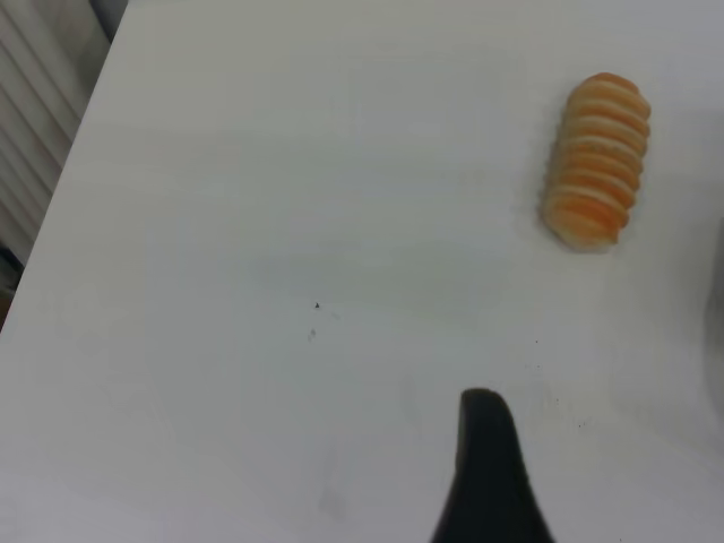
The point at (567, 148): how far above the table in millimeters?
28

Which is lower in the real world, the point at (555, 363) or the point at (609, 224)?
point at (555, 363)

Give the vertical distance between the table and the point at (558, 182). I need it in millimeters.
28

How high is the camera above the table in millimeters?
454

